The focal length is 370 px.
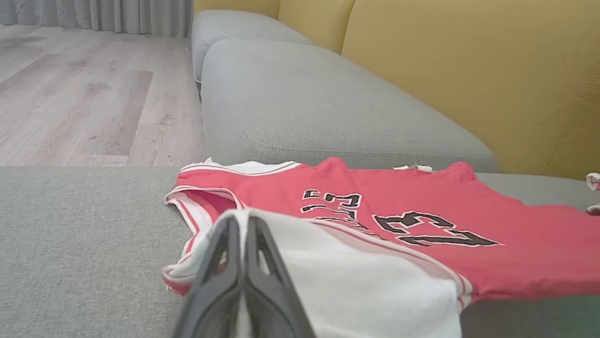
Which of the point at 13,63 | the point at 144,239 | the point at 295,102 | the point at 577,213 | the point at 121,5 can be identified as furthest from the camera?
the point at 121,5

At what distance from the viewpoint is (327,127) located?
0.719 meters

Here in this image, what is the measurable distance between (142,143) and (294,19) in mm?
1407

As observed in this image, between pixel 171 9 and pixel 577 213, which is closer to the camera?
pixel 577 213

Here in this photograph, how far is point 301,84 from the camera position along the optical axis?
36.05 inches

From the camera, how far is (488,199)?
471 millimetres

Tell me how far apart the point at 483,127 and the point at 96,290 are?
2.953 feet

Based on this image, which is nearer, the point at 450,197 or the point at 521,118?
the point at 450,197

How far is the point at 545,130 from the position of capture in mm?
791

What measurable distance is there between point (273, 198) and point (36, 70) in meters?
2.157

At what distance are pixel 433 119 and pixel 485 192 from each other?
404 mm

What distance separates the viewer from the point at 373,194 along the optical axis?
0.434m

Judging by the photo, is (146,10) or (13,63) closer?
(13,63)

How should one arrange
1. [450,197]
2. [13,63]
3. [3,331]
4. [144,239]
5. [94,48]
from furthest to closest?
[94,48]
[13,63]
[450,197]
[144,239]
[3,331]

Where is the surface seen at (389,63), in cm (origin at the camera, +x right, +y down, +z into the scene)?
(29.8, -35.7, 133.4)

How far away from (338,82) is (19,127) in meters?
1.179

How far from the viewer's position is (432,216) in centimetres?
40.1

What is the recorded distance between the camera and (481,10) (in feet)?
3.195

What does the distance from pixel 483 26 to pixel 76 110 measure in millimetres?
1476

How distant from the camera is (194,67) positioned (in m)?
1.845

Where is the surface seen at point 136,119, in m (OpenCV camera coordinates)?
(-0.695, -0.214, 1.480)

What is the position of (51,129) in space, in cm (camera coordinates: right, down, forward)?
(-94.1, -15.7, 126.1)

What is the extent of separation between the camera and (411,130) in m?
0.784
